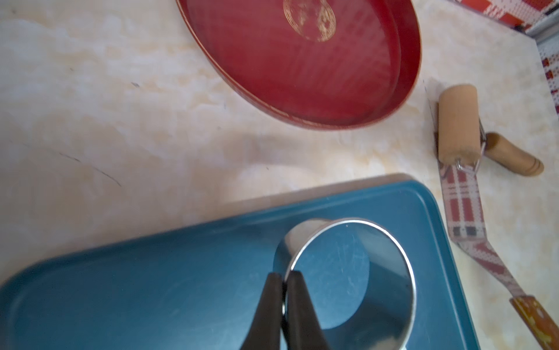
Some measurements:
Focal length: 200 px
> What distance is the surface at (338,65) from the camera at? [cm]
roughly 24.0 centimetres
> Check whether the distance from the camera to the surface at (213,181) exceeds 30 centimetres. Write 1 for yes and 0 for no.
0
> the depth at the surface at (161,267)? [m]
roughly 0.148 metres
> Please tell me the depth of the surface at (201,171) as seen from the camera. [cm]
roughly 17.3 centimetres
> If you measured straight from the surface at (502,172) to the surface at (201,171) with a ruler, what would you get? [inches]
roughly 17.1 inches
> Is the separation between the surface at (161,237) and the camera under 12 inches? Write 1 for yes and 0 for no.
1
